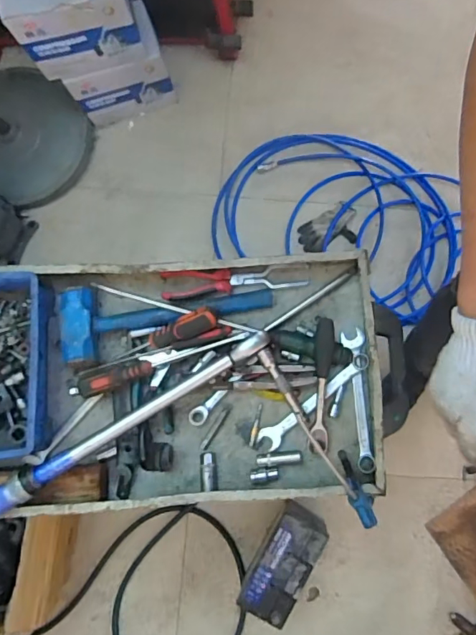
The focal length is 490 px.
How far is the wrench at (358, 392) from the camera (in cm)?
71.7
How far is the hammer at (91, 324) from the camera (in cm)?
70.7
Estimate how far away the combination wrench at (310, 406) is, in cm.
71.3
